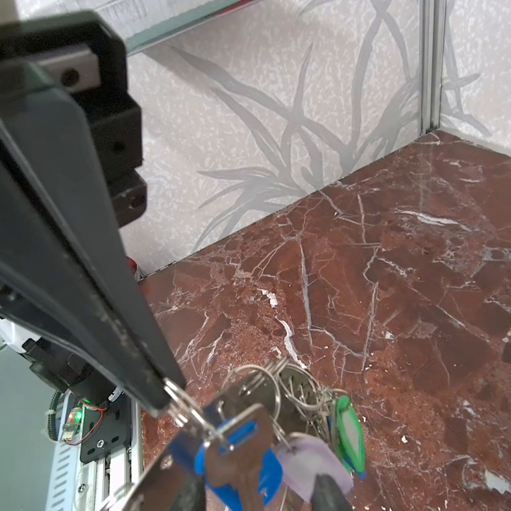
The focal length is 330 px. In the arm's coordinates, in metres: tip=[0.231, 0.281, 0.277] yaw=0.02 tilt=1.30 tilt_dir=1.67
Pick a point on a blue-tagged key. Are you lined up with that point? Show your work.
Blue-tagged key: pixel (238, 462)
Where the gripper would land, going straight down: below the image
Offset right in the image ≈ -0.005 m
Offset up in the image ≈ 0.008 m
Image right, in the arm's axes = (cos(yaw), sin(yaw)) = (cos(0.02), sin(0.02)) = (1.000, 0.020)
Image up, in the arm's axes = (-sin(yaw), cos(yaw)) = (-0.020, 1.000)
Move = offset right × image right + offset up × image up = -0.005 × (1.000, 0.020) + 0.008 × (-0.020, 1.000) = (-0.005, 0.008) m
Goal = tip + move = (0.231, 0.281) + (-0.005, 0.008) = (0.226, 0.289) m
Distance to move = √((-0.005)² + 0.008²) = 0.009 m
Lined up (within 0.02 m)? 0.009 < 0.02, so yes
